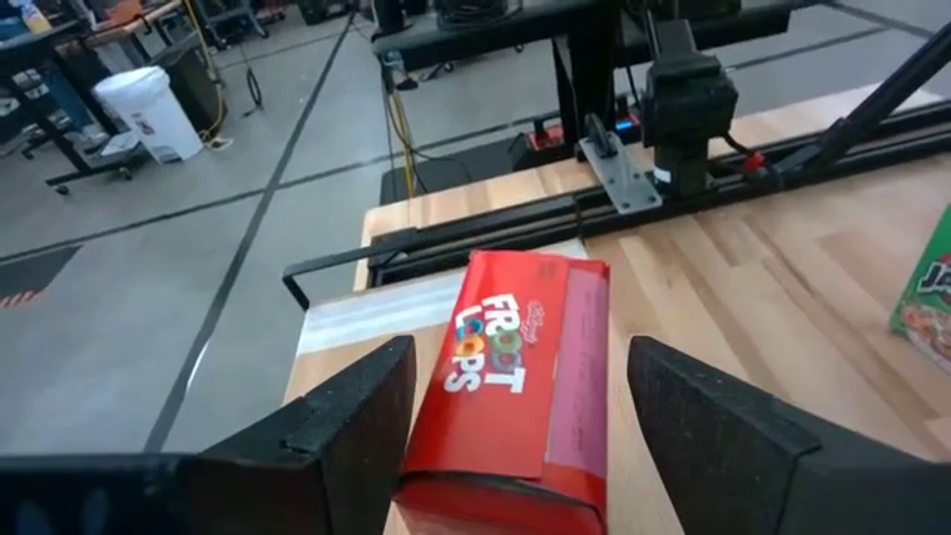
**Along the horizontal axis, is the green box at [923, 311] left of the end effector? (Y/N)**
N.

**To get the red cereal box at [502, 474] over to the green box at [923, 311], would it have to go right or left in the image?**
Right.

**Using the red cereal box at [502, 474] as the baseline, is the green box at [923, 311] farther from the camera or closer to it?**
Farther.

